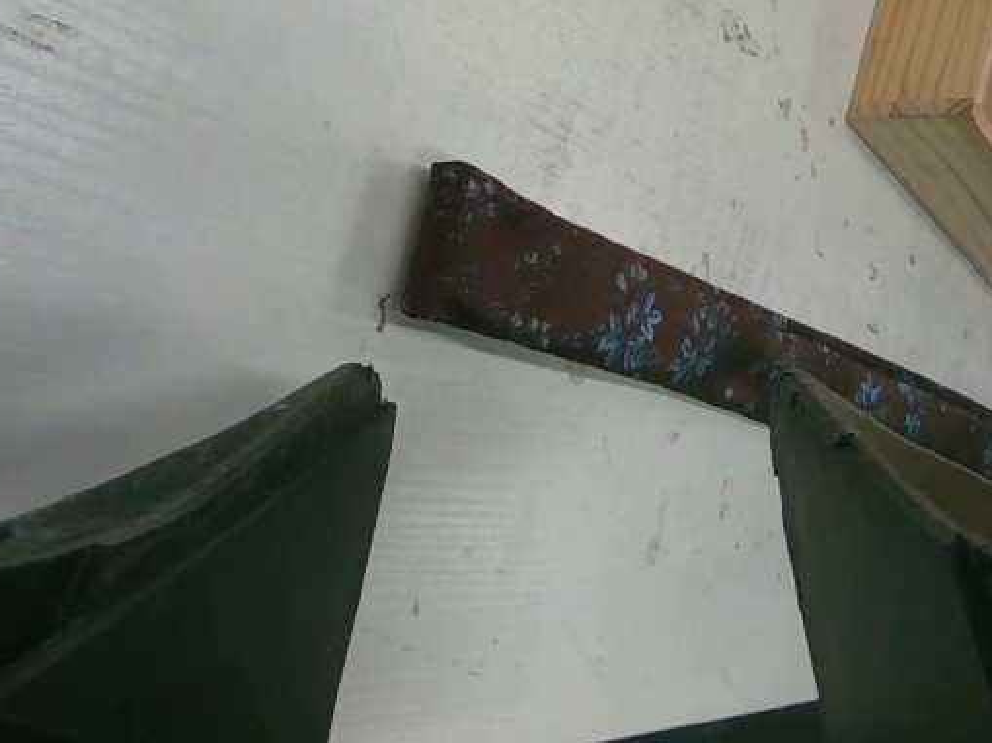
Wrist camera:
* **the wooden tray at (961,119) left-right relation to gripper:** Right
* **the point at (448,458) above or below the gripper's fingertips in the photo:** Below
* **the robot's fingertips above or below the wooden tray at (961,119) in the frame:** Below
